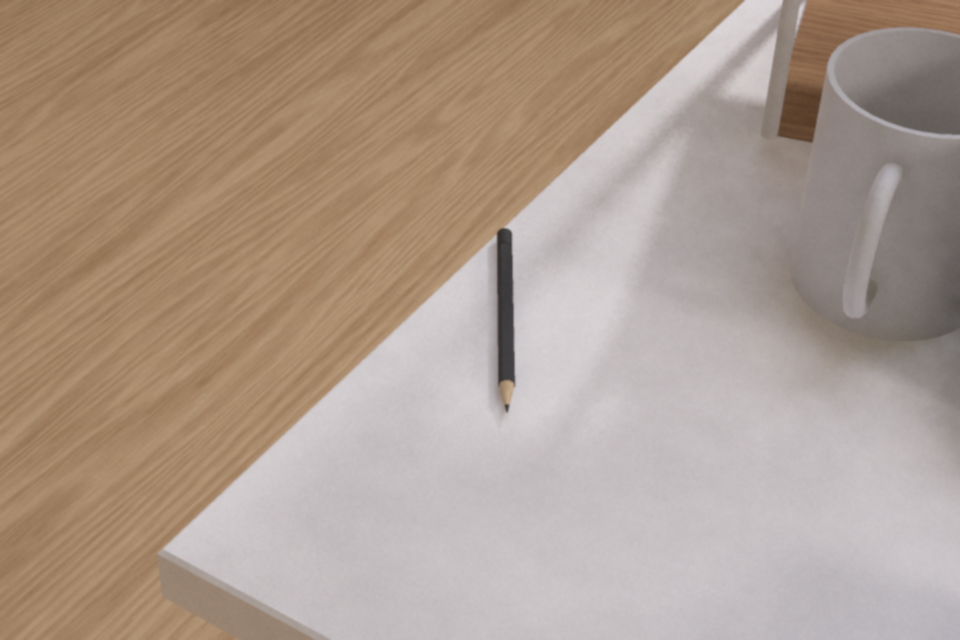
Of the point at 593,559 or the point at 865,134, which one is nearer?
the point at 593,559

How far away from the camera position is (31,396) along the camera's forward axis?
75.19 inches

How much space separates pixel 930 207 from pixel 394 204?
1460 millimetres

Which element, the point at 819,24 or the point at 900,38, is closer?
the point at 900,38

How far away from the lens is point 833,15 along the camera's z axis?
1.035 meters

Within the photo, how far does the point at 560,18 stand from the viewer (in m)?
2.560

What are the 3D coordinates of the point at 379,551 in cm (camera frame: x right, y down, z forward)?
(-4.0, 9.3, 71.3)

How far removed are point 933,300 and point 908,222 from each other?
1.90 inches

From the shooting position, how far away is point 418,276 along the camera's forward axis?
2.092 meters

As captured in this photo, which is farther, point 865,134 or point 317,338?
point 317,338

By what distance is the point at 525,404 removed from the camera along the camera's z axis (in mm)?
782

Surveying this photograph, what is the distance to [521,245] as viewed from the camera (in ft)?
2.856

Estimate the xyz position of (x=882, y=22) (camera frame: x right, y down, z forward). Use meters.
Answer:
(0.234, -0.173, 1.030)

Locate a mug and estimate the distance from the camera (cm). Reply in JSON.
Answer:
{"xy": [885, 188], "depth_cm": 75.2}

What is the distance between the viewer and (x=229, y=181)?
222.5 cm

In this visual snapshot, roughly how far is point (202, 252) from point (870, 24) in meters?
1.223

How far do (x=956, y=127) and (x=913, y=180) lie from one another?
89 millimetres

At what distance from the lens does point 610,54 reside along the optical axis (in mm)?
2490
